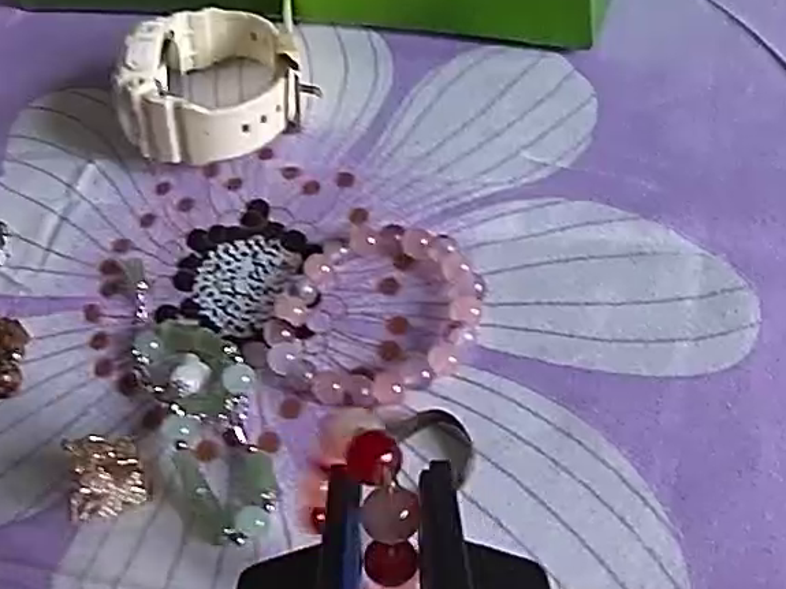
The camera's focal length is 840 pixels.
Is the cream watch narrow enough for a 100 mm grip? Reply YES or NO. YES
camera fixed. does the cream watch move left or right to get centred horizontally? right
